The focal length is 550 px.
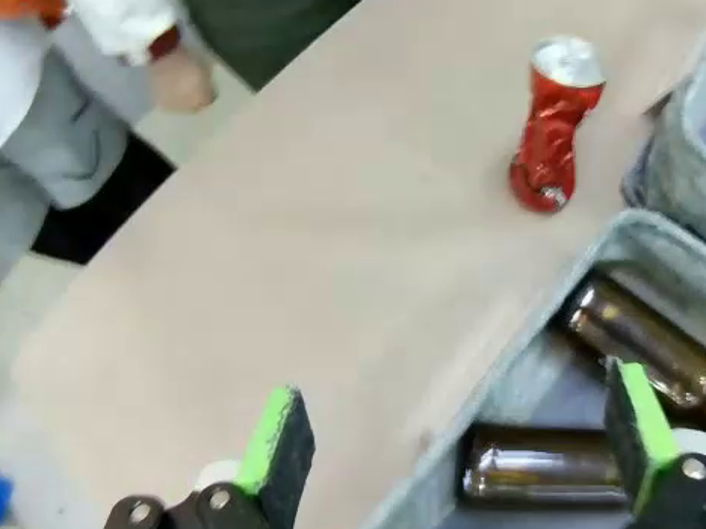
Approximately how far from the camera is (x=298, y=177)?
0.447 m

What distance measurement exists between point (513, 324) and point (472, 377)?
48mm

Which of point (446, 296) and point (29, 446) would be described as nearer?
point (446, 296)

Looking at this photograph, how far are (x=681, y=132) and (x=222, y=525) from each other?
1.094ft

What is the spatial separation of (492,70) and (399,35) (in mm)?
96

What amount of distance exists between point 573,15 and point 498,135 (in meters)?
0.171

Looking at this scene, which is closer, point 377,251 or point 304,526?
point 304,526

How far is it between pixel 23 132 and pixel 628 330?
0.769m

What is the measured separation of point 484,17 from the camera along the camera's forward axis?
1.582 ft

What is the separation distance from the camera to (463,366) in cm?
37.3

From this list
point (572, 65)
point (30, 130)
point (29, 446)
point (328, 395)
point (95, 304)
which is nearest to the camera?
point (572, 65)

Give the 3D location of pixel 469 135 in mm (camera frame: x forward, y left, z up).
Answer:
(438, -96, 106)

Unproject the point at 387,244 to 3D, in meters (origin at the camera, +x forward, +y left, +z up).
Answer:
(0.414, -0.026, 0.015)

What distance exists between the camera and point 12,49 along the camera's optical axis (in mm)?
577

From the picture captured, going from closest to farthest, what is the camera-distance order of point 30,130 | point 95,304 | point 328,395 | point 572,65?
point 572,65 < point 328,395 < point 95,304 < point 30,130

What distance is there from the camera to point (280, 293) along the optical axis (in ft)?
1.357

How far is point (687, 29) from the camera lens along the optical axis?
0.447 meters

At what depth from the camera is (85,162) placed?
0.805 metres

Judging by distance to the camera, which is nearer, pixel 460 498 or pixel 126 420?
pixel 460 498

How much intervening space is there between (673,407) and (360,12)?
0.444m

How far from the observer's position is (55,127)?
714 mm

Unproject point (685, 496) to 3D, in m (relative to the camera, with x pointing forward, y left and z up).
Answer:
(0.076, -0.056, -0.040)

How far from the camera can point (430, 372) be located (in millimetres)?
375
